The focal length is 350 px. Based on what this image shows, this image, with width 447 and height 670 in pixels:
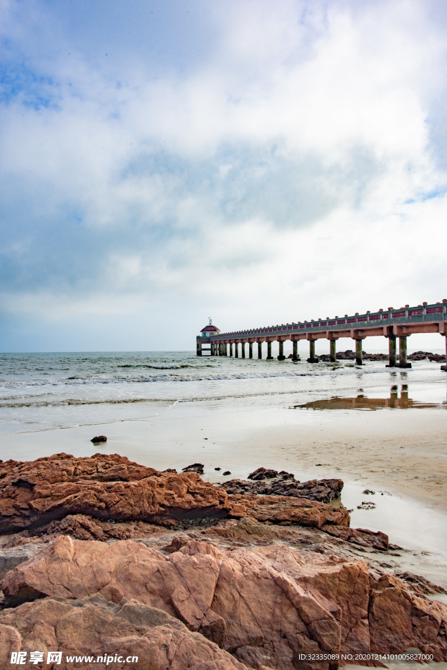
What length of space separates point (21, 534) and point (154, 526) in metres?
1.17

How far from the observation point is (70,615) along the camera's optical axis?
5.98ft

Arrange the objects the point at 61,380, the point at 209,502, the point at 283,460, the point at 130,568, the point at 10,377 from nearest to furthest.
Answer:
the point at 130,568 < the point at 209,502 < the point at 283,460 < the point at 61,380 < the point at 10,377

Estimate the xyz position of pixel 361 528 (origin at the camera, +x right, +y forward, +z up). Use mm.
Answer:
(1274, 3258, -1784)

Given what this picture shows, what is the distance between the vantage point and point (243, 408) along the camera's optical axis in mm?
11344

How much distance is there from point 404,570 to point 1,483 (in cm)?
412

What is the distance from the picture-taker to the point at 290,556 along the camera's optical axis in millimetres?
2465

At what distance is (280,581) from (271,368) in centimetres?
3355

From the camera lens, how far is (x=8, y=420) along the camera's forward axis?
10.1 metres

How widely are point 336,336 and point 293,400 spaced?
24898 millimetres

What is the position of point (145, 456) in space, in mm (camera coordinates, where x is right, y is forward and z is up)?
(-1341, 6078, -2090)

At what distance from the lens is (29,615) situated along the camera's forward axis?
183 centimetres

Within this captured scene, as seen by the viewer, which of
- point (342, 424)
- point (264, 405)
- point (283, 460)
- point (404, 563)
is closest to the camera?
point (404, 563)

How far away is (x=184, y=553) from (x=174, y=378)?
908 inches

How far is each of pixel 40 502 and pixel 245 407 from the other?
8618 millimetres

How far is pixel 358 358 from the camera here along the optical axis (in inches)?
1316

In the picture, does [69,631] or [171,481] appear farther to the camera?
[171,481]

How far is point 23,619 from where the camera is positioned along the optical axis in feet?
5.95

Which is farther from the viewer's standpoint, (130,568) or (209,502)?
(209,502)

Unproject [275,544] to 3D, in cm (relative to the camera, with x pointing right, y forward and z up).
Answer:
(42, 286, -169)

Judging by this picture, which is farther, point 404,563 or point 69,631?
point 404,563

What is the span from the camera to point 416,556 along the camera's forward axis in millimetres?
2891

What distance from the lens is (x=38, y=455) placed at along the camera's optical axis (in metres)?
6.30
